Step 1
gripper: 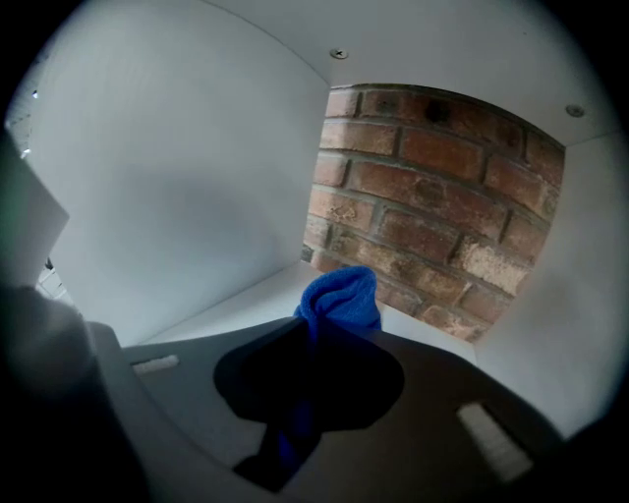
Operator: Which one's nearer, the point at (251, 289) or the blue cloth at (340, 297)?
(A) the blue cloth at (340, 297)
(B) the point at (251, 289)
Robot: A
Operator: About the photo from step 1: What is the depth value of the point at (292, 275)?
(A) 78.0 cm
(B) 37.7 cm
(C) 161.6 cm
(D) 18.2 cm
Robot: D
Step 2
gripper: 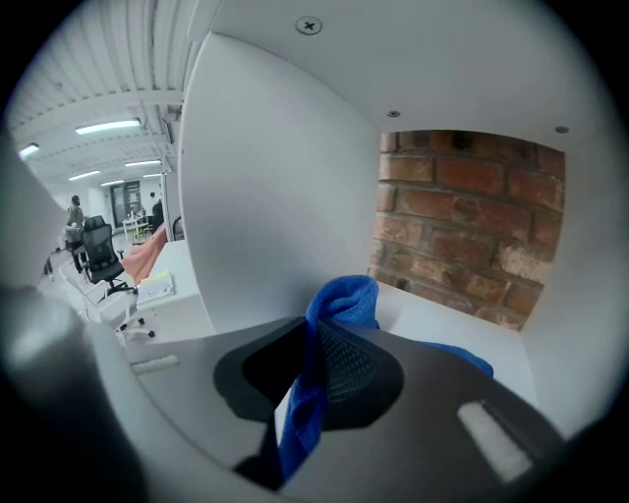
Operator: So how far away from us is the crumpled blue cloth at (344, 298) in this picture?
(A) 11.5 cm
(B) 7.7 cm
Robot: A
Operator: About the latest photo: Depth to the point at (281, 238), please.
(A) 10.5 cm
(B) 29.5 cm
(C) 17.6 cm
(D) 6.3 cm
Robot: A
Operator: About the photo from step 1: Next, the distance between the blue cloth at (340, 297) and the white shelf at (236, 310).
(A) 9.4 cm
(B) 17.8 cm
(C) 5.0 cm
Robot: A
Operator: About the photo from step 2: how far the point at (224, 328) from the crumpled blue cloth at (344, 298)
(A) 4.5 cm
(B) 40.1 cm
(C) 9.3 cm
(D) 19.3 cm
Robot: C
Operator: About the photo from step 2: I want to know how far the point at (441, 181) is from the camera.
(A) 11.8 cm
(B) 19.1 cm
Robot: B
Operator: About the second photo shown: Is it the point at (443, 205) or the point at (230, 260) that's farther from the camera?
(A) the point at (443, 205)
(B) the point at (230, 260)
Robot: A
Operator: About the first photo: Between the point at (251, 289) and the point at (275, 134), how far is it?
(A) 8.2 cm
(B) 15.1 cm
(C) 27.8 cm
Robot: B
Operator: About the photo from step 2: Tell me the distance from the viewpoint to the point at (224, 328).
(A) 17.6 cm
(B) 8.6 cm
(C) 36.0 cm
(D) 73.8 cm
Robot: B
